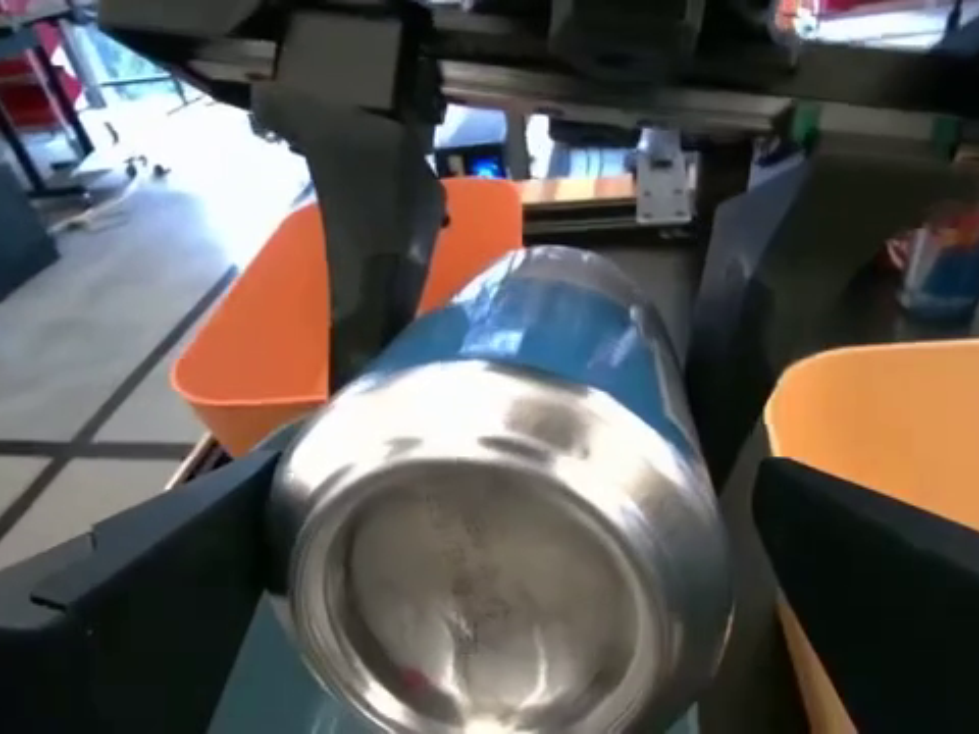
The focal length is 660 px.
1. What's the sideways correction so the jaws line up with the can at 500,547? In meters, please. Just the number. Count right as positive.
-0.005
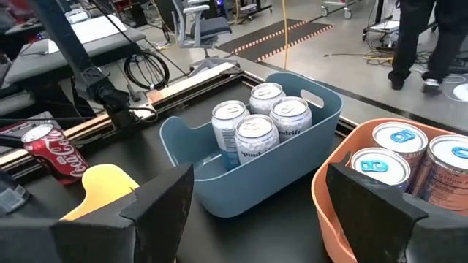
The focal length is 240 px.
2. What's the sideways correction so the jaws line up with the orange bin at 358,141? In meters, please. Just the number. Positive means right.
0.147
